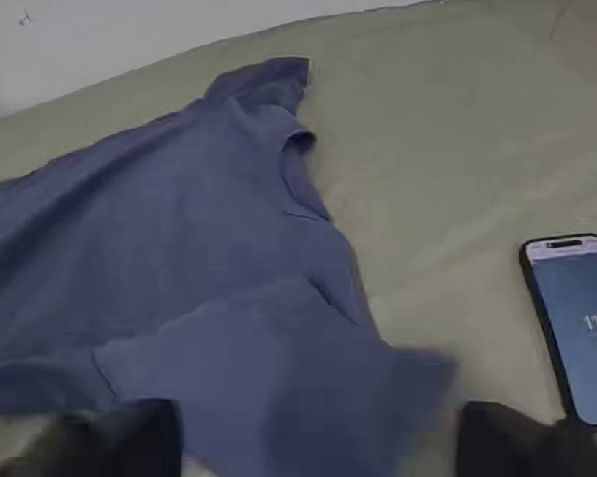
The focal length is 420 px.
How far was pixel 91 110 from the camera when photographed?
815 mm

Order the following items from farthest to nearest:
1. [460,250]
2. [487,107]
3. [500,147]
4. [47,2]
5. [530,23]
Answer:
[47,2] → [530,23] → [487,107] → [500,147] → [460,250]

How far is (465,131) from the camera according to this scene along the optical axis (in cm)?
40.5

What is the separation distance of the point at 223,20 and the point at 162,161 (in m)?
0.734

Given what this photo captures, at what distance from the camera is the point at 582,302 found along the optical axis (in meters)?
0.233

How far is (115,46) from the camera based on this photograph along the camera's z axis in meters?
1.061

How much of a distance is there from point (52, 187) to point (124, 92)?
1.465ft

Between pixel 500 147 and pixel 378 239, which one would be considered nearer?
pixel 378 239

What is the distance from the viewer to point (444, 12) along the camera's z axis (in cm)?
77.1

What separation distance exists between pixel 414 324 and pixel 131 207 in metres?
0.321

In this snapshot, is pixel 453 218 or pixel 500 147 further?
pixel 500 147

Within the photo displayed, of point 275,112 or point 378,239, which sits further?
point 275,112

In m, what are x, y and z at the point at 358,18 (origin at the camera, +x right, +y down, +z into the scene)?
(0.133, -0.508, 0.865)

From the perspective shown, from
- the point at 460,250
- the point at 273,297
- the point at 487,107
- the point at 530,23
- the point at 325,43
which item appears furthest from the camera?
the point at 325,43

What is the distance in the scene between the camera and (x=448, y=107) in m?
0.447

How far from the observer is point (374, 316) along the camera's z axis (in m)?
0.279

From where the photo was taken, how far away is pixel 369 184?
380 millimetres

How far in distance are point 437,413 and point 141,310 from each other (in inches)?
9.35

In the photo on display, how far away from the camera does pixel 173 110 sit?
651 mm

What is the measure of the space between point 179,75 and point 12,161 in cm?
39.7

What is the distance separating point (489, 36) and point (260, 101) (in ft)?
1.330

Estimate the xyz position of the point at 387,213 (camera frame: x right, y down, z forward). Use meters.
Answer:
(0.075, -0.021, 0.347)

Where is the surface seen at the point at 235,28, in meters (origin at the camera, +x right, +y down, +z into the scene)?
(-0.177, -0.570, 1.034)
